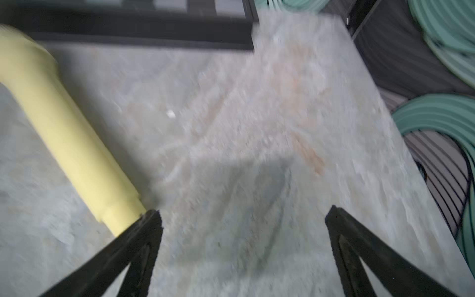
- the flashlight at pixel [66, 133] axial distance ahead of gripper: 76 millimetres
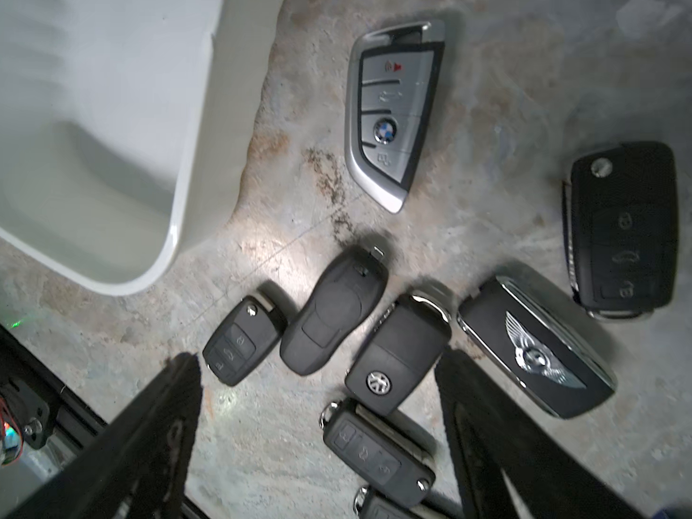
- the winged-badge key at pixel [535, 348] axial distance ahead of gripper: 42 millimetres
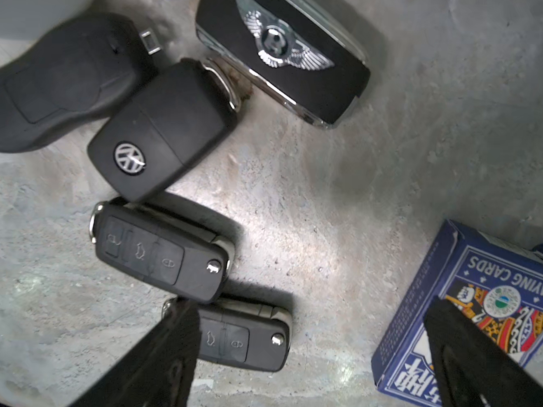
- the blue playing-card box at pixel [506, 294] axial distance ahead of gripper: 33 millimetres
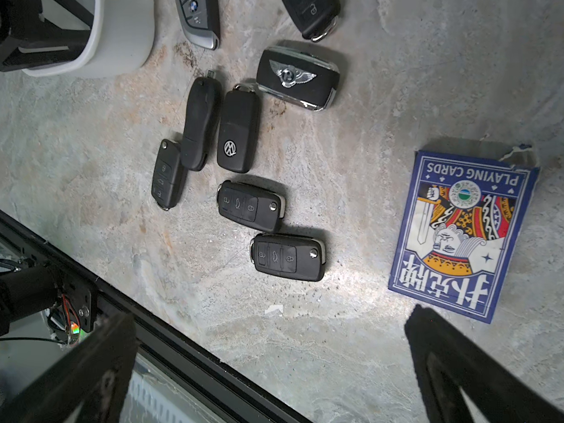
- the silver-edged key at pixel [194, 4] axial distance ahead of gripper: 231 millimetres
